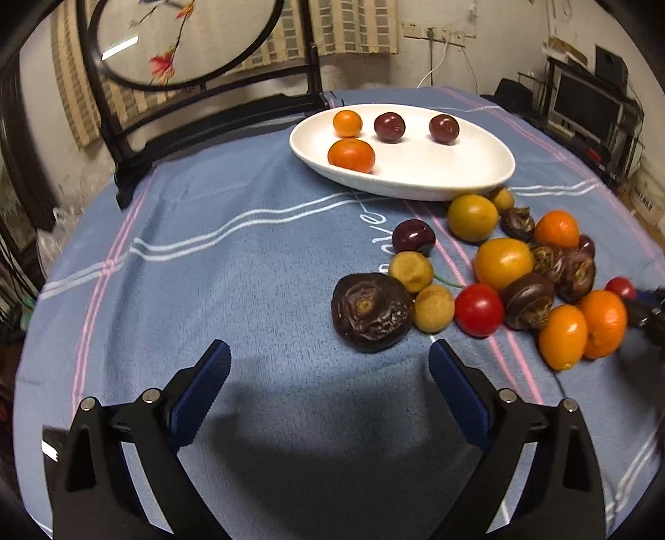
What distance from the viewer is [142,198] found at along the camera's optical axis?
10.94 inches

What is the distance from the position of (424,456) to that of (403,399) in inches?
1.27

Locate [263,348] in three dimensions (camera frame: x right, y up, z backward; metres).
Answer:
(-0.037, -0.043, -0.138)

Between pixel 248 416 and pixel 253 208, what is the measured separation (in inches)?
6.84

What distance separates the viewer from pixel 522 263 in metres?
0.12

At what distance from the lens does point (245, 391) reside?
122mm

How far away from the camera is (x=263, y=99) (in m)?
0.32

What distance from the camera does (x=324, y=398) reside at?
0.12m

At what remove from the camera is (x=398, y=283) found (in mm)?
131

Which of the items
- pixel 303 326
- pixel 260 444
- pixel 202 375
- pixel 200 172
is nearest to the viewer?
pixel 202 375

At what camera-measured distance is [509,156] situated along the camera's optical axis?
0.21 m

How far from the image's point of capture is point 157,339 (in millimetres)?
143

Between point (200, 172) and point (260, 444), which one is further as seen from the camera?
point (200, 172)

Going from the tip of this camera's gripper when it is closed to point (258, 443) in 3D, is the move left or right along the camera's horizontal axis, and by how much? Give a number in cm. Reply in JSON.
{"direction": "left", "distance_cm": 3.5}

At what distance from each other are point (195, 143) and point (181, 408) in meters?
0.40

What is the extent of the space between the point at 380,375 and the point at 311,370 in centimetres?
3.6

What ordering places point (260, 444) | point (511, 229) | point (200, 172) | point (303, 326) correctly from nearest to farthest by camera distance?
point (260, 444), point (303, 326), point (511, 229), point (200, 172)

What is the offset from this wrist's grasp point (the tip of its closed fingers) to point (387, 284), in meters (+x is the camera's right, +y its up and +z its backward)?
(0.031, 0.029, 0.000)

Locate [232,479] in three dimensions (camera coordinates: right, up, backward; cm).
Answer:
(-4.8, -10.3, -9.0)

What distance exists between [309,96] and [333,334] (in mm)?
360

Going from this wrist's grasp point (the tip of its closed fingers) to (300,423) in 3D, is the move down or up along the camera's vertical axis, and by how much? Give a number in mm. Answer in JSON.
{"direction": "down", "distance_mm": 39}

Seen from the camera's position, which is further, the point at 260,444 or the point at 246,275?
the point at 246,275

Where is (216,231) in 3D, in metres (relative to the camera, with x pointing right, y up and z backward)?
(-0.099, 0.037, -0.207)

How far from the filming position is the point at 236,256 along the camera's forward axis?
18.4cm

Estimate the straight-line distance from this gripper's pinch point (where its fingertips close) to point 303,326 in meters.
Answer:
0.02

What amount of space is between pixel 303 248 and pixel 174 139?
1.069 ft

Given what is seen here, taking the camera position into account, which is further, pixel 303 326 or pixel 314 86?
pixel 314 86
